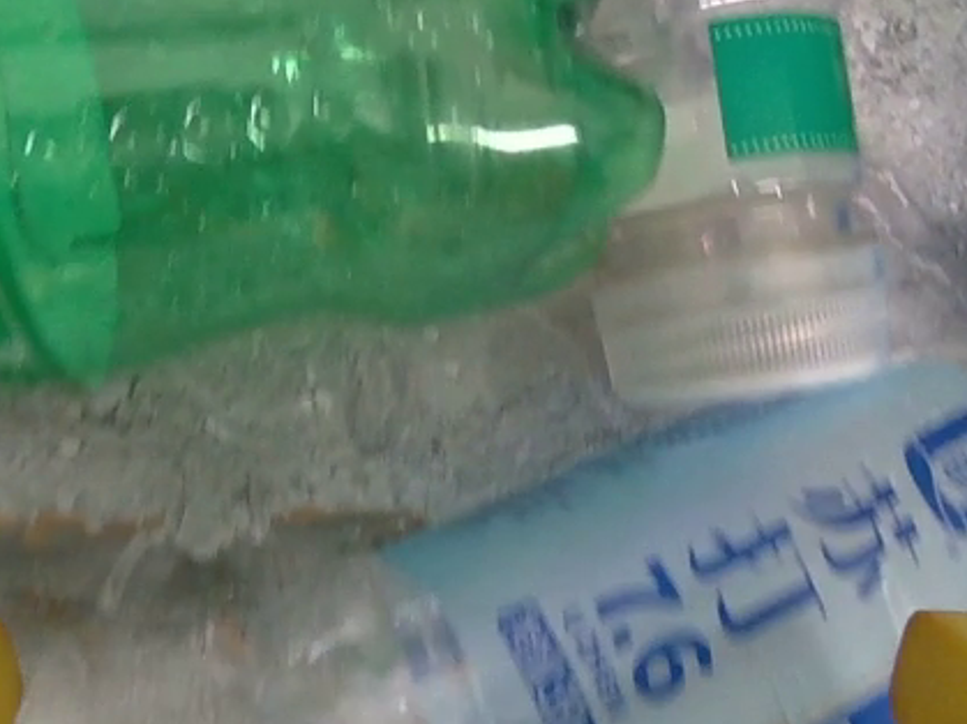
Operator: gripper has to go left to reach the green bottle? Answer yes or no.
Robot: yes
Operator: You're looking through the wrist camera. How would you move to aim straight at the pale blue label in mm?
Robot: 30 millimetres right and 1 millimetre up should do it.
Operator: Approach-axis distance from fingertips to the green bottle, please. Report lengths in mm.
Robot: Approximately 18 millimetres.
Operator: From the fingertips, how far forward (along the gripper axis) is the pale blue label in mm?
Robot: 5 millimetres forward.
